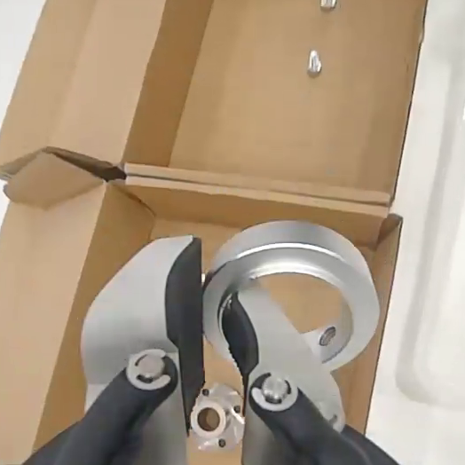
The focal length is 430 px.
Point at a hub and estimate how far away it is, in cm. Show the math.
Position in the image: (211, 422)
Opposite edges: (216, 384), (216, 450)
Apparent size = 450 − 384 = 66 px
Real size ≈ 5.2 cm
Distance from the camera = focal length × real size / apparent size = 430 × 5.2 / 66 = 33.9 cm
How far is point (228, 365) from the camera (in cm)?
35.7
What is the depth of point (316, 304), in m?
0.345
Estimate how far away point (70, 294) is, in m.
0.344
